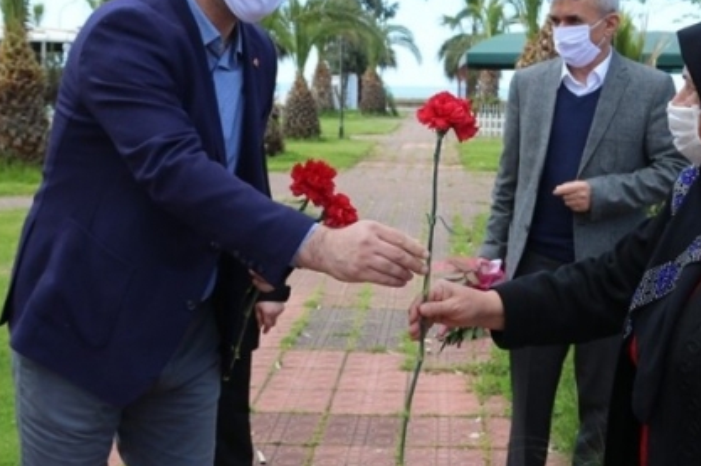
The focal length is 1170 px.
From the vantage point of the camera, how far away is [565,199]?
3.89 metres

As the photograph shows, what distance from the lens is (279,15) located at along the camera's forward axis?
26.4 meters

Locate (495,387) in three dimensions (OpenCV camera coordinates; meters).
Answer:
(0.80, 0.85, 6.44)

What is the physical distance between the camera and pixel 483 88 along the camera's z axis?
44877mm

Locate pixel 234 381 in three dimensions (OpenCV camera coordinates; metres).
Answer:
(-0.40, 0.50, 3.96)

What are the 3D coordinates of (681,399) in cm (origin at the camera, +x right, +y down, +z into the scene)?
(60, 30, 211)

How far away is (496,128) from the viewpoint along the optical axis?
114ft

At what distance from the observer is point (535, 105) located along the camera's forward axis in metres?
4.18

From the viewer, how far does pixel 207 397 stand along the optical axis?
2866mm

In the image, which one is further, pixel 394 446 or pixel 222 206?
pixel 394 446

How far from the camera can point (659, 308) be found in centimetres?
222

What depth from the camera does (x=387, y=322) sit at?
27.4ft

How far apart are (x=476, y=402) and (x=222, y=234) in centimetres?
399

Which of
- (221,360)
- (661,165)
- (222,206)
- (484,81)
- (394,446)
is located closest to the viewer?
(222,206)

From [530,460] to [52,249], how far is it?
2.31m

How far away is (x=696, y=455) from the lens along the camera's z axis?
83.1 inches

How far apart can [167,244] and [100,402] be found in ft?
1.31

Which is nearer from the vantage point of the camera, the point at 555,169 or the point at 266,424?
the point at 555,169

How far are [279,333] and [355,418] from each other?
2.06m

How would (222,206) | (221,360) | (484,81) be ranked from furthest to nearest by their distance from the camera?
(484,81) → (221,360) → (222,206)

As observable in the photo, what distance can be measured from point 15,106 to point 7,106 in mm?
125

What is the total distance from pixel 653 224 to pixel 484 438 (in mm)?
3078

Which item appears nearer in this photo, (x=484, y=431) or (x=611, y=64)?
(x=611, y=64)
